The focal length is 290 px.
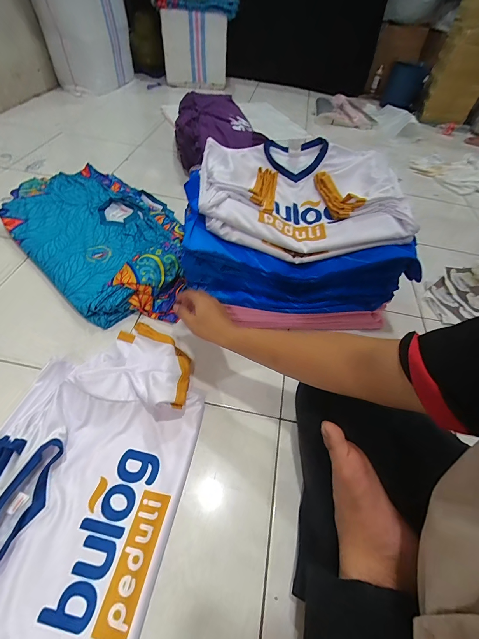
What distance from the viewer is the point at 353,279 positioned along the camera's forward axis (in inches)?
26.90

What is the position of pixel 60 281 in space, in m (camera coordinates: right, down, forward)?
(-0.482, -0.102, 0.793)

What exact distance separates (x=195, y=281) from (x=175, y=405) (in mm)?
268

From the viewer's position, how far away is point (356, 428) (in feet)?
1.72

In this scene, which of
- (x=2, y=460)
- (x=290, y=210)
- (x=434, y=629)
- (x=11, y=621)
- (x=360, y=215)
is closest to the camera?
(x=434, y=629)

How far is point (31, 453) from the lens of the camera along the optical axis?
0.52m

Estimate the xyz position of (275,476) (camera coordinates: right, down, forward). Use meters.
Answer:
(0.071, 0.307, 0.576)

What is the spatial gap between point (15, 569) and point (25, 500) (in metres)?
0.09

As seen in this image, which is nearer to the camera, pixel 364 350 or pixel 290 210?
pixel 364 350

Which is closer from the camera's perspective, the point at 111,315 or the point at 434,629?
the point at 434,629

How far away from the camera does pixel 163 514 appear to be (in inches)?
19.98

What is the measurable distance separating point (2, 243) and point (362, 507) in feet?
3.88

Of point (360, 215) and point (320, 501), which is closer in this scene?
point (320, 501)

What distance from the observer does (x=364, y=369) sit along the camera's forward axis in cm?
43.0

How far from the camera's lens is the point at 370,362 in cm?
42.7

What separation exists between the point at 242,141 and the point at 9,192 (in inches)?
35.18

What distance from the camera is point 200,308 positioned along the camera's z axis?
56.3 centimetres

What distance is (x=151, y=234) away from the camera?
2.928 ft

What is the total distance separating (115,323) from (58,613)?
1.733 ft

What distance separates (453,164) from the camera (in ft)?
5.54

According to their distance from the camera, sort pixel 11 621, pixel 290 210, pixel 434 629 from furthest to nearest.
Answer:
pixel 290 210 → pixel 11 621 → pixel 434 629

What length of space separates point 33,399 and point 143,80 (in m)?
2.40

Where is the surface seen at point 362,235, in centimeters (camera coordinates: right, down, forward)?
(27.6, -18.8, 66.1)
